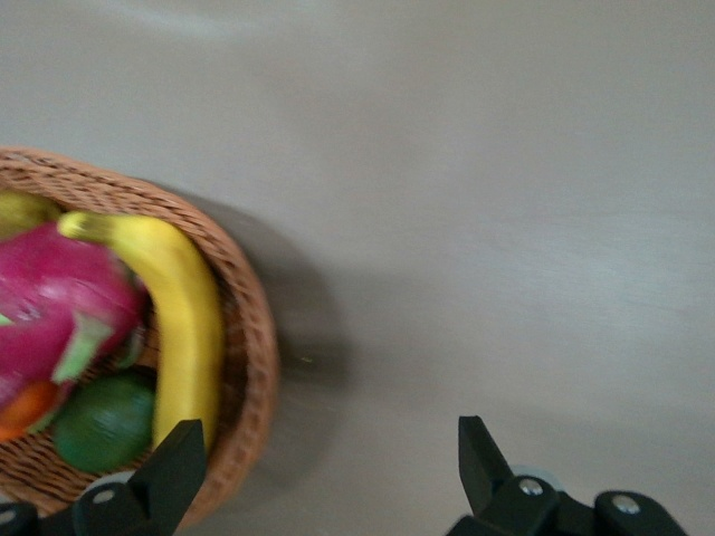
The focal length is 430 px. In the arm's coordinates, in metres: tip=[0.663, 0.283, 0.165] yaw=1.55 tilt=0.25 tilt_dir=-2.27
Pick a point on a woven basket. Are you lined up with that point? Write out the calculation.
Woven basket: pixel (36, 477)
Where the gripper would land: (387, 356)
Gap right in the image ≈ -0.266 m
Gap up in the image ≈ -0.090 m
Image right, in the arm's axes = (cos(yaw), sin(yaw)) = (cos(1.55), sin(1.55)) = (0.021, 1.000)
Image up, in the arm's axes = (-sin(yaw), cos(yaw)) = (-1.000, 0.021)
Move = gap right * image right + gap up * image up = -0.266 * (0.021, 1.000) + (-0.090) * (-1.000, 0.021) = (0.084, -0.268) m
Target = tip + move = (0.663, 0.283) + (0.084, -0.268) = (0.747, 0.015) m
Length of the move = sqrt(0.084^2 + (-0.268)^2) = 0.281 m
Lined up (within 0.02 m)? 0.281 >= 0.02, so no
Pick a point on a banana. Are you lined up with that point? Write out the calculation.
Banana: pixel (174, 273)
Where the gripper would land: (387, 356)
Gap right in the image ≈ -0.129 m
Gap up in the image ≈ 0.064 m
Image right, in the arm's axes = (cos(yaw), sin(yaw)) = (cos(1.55), sin(1.55)) = (0.021, 1.000)
Image up, in the arm's axes = (-sin(yaw), cos(yaw)) = (-1.000, 0.021)
Move = gap right * image right + gap up * image up = -0.129 * (0.021, 1.000) + 0.064 * (-1.000, 0.021) = (-0.067, -0.128) m
Target = tip + move = (0.663, 0.283) + (-0.067, -0.128) = (0.596, 0.155) m
Length of the move = sqrt((-0.067)^2 + (-0.128)^2) = 0.144 m
Lined up (within 0.02 m)? 0.144 >= 0.02, so no
